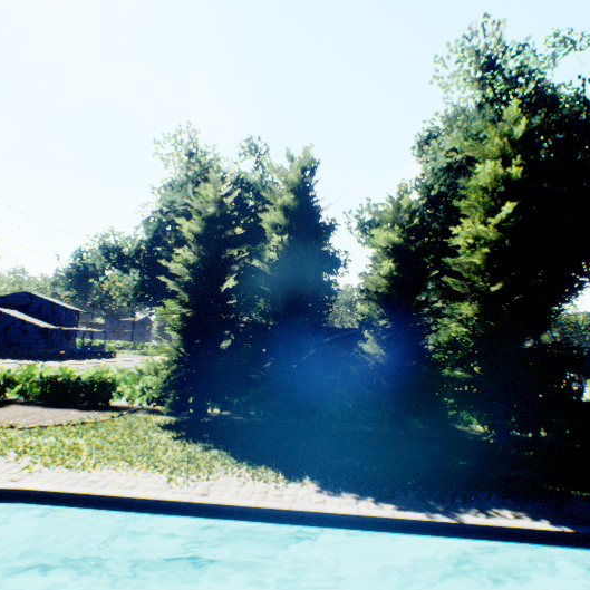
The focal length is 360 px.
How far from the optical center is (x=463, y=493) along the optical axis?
9.74 meters

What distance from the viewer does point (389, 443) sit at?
14.7 m

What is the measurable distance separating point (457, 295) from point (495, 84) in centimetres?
1503

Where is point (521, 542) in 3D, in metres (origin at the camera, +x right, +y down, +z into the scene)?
(5.42, 5.92, 7.95)

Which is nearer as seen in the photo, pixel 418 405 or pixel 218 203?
pixel 418 405

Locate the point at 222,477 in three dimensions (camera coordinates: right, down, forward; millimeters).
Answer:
(-2100, 5380, 10340)

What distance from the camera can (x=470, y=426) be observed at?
18.3m

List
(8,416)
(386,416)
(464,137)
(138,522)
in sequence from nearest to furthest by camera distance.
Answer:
(138,522), (386,416), (8,416), (464,137)

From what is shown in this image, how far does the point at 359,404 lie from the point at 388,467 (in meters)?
4.64

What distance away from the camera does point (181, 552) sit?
28.1ft

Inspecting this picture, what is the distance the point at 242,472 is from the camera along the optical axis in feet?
35.6

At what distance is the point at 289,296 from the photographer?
57.8ft

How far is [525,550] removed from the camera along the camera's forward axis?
25.9ft

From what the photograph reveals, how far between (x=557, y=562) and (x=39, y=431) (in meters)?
17.4

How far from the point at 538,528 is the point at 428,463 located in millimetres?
4800

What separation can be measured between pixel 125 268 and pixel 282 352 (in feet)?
73.6

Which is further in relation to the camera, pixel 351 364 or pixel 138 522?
pixel 351 364

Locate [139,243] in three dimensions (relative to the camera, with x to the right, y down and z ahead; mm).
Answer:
(-14213, -4646, 34148)

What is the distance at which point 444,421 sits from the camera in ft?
60.1

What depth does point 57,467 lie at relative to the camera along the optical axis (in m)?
10.6

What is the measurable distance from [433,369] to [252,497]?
1116cm

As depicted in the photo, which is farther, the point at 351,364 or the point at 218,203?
the point at 218,203

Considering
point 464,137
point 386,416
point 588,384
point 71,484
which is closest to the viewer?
point 71,484
